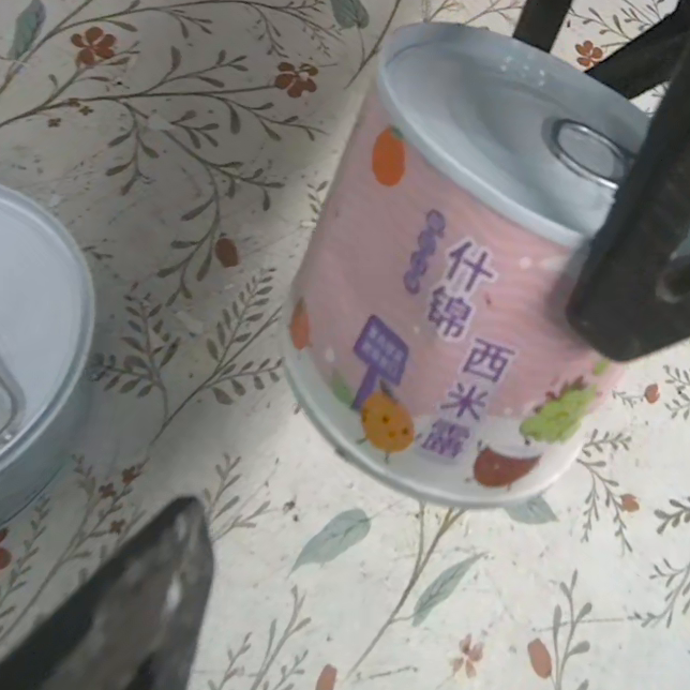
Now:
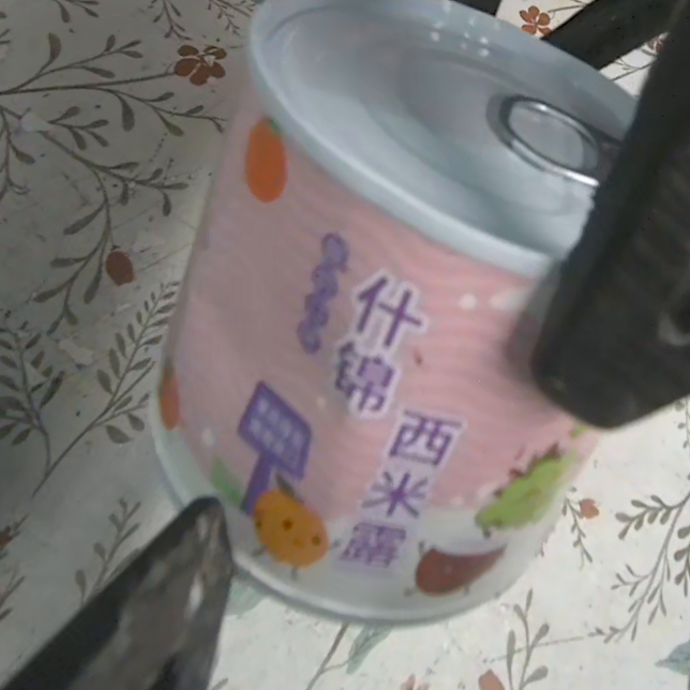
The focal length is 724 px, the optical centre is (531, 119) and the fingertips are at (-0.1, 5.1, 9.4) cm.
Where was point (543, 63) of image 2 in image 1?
[587, 94]
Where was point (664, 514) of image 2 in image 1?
out of view
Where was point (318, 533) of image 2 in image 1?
[407, 426]
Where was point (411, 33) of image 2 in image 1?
[487, 65]
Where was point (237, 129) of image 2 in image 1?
[366, 129]
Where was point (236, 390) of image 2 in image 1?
[353, 320]
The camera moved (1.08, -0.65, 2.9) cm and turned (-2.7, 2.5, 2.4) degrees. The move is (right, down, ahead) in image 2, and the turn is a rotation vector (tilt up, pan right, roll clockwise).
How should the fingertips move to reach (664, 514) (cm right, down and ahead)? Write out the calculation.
Match in image 1: out of view, so can't triangulate
Estimated depth ≈ 27.5 cm
Right of the camera ≈ 5.1 cm
Down from the camera ≈ 14.1 cm
From the fingertips = (right, down, depth) - fingertips = (5.1, 14.1, 27.5) - (-0.1, 5.1, 9.4) = (5.2, 9.0, 18.1) cm
Is that point where the fingertips would close? no
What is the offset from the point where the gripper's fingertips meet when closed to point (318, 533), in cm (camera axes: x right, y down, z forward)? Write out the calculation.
Match in image 1: (407, 426)
Lens distortion: small
With the camera's turn undone = (407, 426) rotated by (2.7, -2.5, -2.4) degrees = (389, 394)
Disparity in y = 394 - 533 = -139 px
Pixels from centre = 394 - 119 = 275 px
Depth = (focal length × move down - pixels from centre × move ahead) / disparity = (724 × (-0.65) - 275 × 2.9) / (-139) = (-470.6 - 797.5) / (-139) = -1268.1 / (-139) = 9.1 cm
Right of the camera ≈ -2.7 cm
Down from the camera ≈ 4.9 cm
From the fingertips = (right, down, depth) - fingertips = (-2.7, 4.9, 9.1) - (-0.1, 5.1, 9.4) = (-2.6, -0.2, -0.3) cm
Is that point where the fingertips would close? maybe
